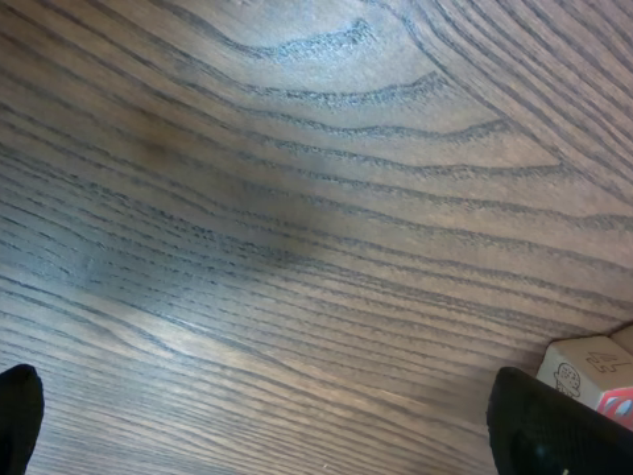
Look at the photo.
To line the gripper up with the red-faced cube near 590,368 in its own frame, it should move 14.4 centimeters right and 5.9 centimeters down.
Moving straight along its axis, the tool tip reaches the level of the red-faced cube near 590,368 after 6.9 centimeters.
